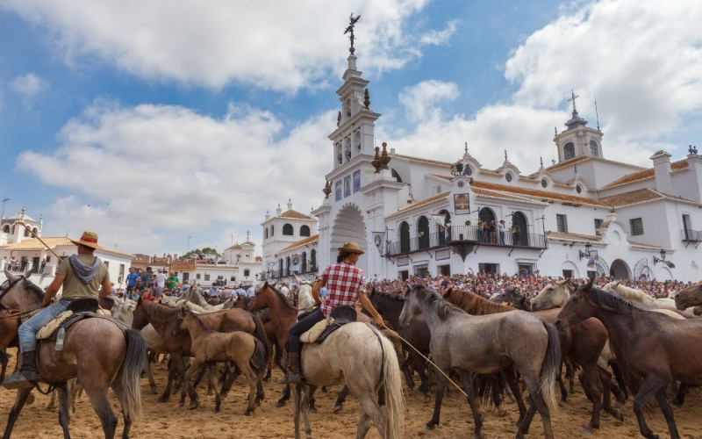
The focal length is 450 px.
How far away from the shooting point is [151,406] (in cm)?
810

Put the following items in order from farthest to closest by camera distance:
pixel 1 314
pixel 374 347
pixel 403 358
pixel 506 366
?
pixel 403 358, pixel 1 314, pixel 506 366, pixel 374 347

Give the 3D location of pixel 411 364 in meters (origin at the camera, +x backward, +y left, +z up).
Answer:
(-10.34, -1.39, -3.35)

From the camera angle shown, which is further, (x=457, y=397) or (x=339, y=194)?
(x=339, y=194)

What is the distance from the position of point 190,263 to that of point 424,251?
46669 mm

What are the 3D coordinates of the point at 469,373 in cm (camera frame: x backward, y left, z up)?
(-649, -172, -223)

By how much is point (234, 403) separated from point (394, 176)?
101ft

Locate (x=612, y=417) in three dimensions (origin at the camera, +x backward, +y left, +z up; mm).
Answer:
(-7168, -4182, -3170)

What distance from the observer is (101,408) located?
505 centimetres

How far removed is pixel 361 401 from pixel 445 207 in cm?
2470

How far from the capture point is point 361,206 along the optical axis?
36.2 m

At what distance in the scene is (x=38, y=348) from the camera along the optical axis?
217 inches

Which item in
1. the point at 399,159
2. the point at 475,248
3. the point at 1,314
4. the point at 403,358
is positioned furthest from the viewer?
the point at 399,159

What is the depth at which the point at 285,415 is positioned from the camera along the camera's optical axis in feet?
24.5

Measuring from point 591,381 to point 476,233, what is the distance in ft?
69.6

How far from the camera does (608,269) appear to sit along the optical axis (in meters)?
31.5

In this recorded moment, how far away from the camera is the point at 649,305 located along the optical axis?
893 cm

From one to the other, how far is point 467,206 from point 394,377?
78.1 feet

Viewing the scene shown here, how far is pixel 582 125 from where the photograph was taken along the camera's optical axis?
52781 millimetres

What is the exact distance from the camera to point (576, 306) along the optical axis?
6.56 metres

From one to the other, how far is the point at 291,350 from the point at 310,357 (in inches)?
11.6

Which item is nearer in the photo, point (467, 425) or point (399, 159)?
point (467, 425)

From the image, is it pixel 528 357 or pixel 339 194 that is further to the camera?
pixel 339 194
